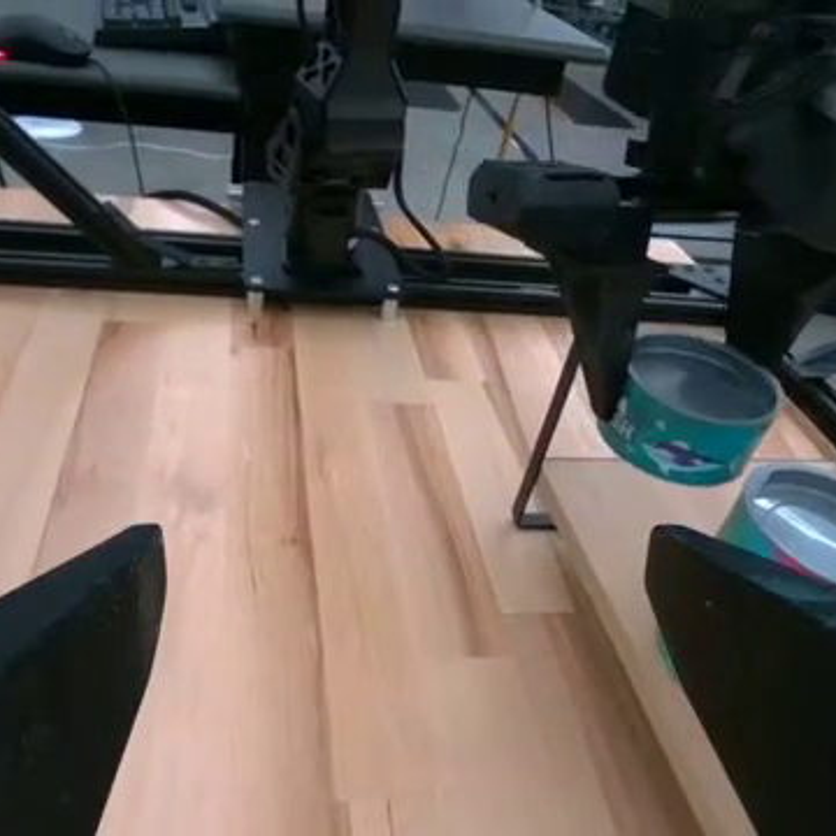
### How much lateral travel brings the tool tip in line with the can @ [690, 421]? (Unit: cm)
12.0 centimetres right

